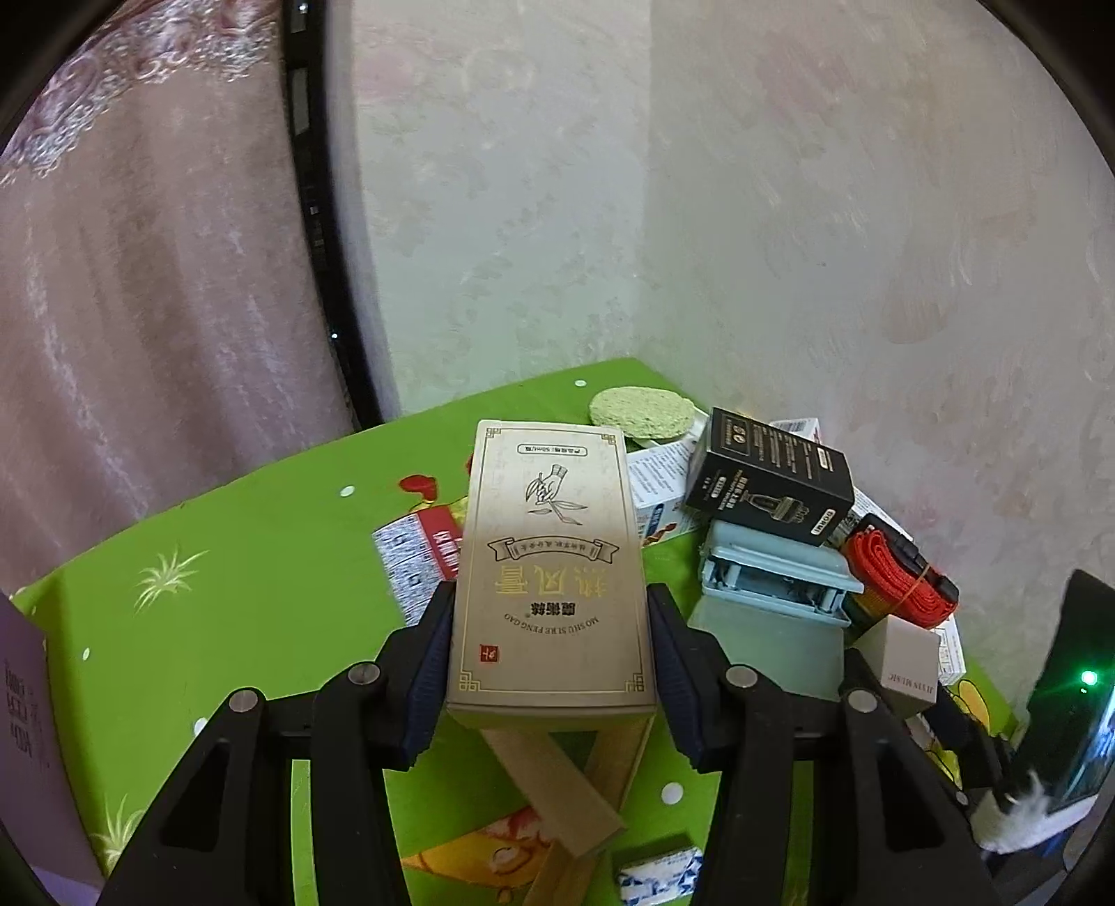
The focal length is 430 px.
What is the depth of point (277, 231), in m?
0.316
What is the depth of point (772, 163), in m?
0.199
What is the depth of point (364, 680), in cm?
7.0
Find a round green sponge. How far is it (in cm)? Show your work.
Location: (644, 413)
Opposite edges: (589, 408), (693, 417)
Size in the image = sqrt((693 - 589)^2 + (417 - 408)^2) = 104 px
Actual size: about 7.8 cm
Depth = focal length * actual size / size in the image = 430 * 7.8 / 104 = 32.2 cm
